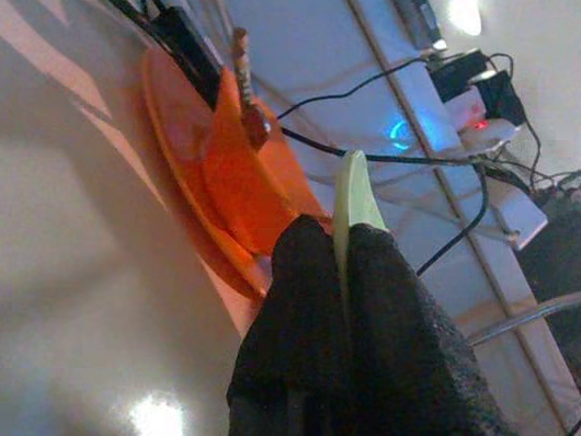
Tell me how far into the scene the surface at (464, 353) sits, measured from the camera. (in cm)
Depth: 6.4 centimetres.
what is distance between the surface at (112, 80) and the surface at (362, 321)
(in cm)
Roughly 25.4 centimetres.
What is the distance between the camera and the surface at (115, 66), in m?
About 0.286 metres.
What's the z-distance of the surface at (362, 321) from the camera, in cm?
Around 6.9 centimetres.
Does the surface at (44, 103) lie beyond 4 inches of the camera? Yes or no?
Yes.
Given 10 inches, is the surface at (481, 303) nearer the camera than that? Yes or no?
No.
